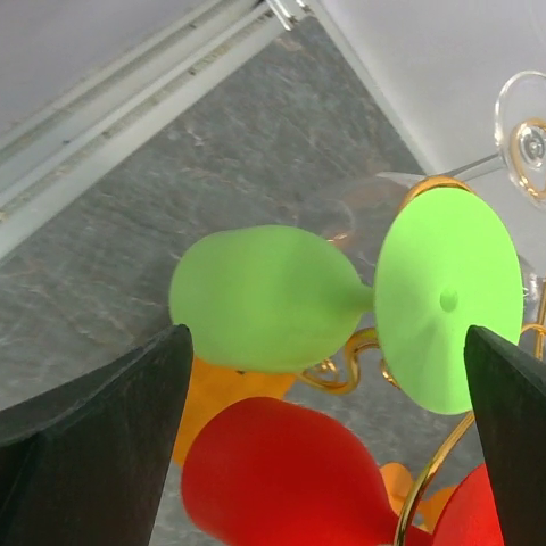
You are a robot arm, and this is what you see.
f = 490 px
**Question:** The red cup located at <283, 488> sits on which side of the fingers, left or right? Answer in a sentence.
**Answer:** The side of the gripper that the red cup located at <283, 488> is on is the left.

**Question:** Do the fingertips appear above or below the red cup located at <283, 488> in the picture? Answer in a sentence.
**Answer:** In the picture, the fingertips are above the red cup located at <283, 488>.

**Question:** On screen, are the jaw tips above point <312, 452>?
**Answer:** Yes.

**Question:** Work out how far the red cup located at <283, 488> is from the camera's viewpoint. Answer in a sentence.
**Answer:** The red cup located at <283, 488> lies at roughly 0.213 m from the camera.

